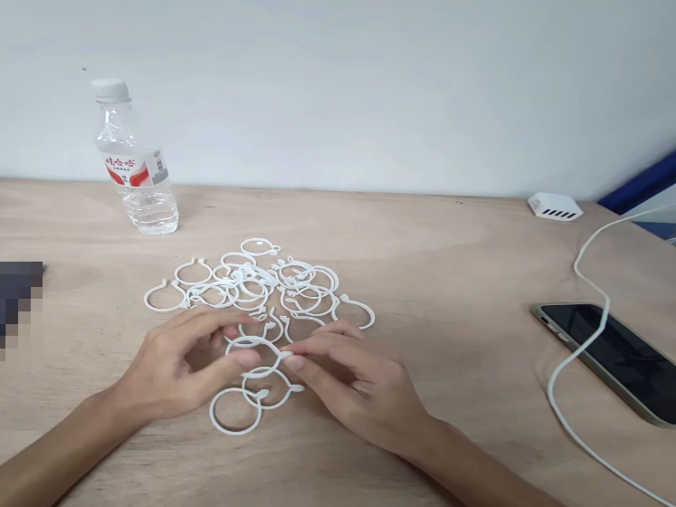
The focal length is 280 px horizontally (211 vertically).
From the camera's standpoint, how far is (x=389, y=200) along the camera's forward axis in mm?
599

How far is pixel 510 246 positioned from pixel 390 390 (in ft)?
1.385

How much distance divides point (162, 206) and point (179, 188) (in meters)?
0.156

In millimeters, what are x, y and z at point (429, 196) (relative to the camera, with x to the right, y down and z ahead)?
(160, -142, 648)

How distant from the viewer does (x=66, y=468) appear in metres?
0.114

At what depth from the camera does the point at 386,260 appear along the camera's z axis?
0.435m

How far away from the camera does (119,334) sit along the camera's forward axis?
0.729 ft

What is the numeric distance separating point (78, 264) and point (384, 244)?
1.418 feet

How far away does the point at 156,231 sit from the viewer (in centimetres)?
36.5

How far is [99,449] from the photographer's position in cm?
13.1

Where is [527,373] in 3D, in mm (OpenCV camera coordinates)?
(173, 156, 340)

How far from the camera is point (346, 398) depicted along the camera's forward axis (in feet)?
0.630

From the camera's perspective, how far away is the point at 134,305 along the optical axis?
0.254 m

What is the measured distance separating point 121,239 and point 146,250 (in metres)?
0.056

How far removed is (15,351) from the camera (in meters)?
0.175

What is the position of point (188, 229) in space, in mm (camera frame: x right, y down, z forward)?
(-222, -52, 388)

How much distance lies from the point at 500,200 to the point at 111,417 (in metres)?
0.749

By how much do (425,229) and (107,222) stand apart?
508 millimetres
